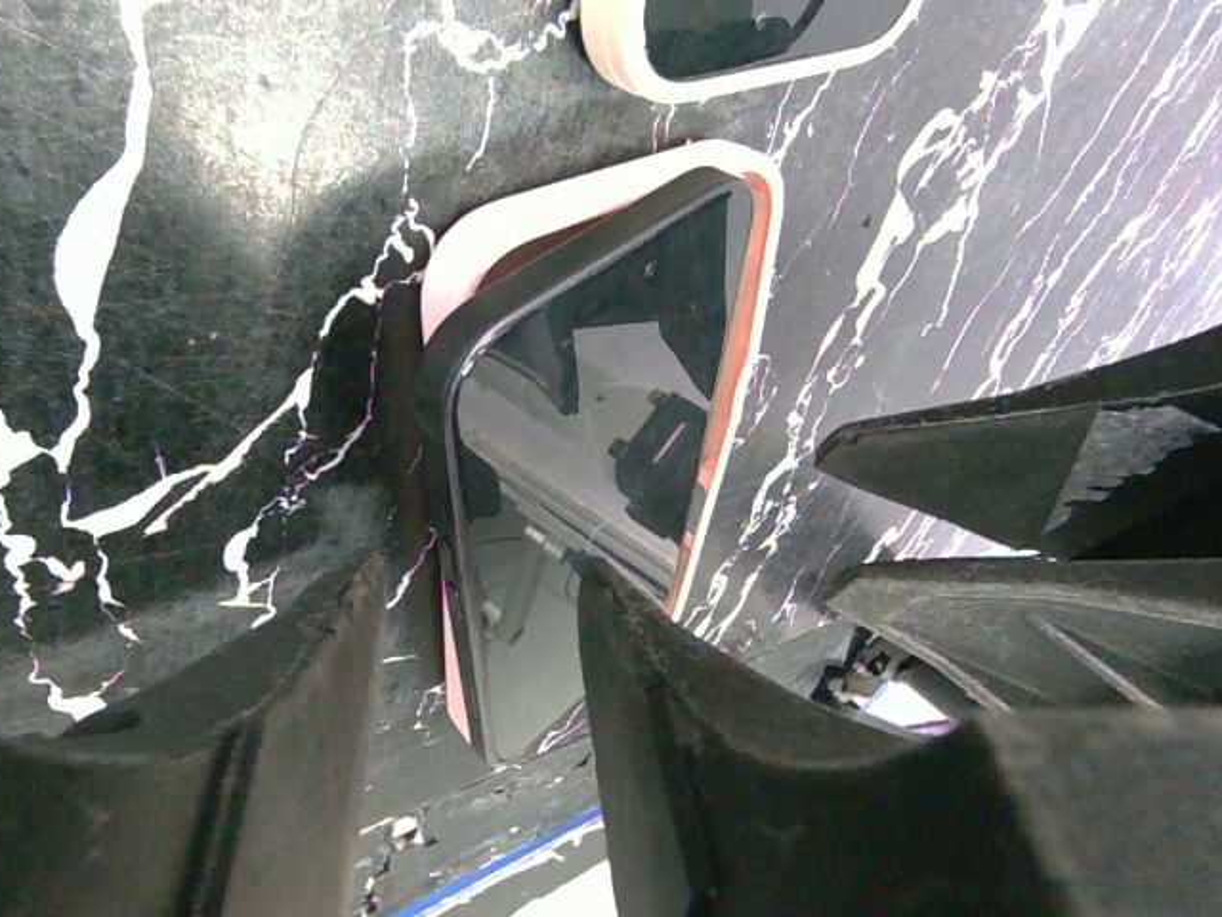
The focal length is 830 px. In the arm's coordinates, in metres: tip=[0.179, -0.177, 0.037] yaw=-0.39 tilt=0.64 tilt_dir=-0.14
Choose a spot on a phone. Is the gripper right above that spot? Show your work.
Phone: at (676, 48)
Going straight down, the gripper lands at: (432, 516)
Offset right in the picture ≈ 0.043 m
Offset up in the picture ≈ 0.078 m
Picture right, in the arm's axes = (cos(yaw), sin(yaw)) = (cos(-0.39), sin(-0.39)) = (0.925, -0.380)
Picture up, in the arm's axes = (-sin(yaw), cos(yaw)) = (0.380, 0.925)
Move = offset right × picture right + offset up × picture up = 0.043 × (0.925, -0.380) + 0.078 × (0.380, 0.925) = (0.069, 0.056) m
Goal = tip + move = (0.179, -0.177) + (0.069, 0.056) = (0.248, -0.121) m
Length of the move = √(0.069² + 0.056²) = 0.089 m
Lined up (within 0.02 m)? 0.089 ≥ 0.02, so no
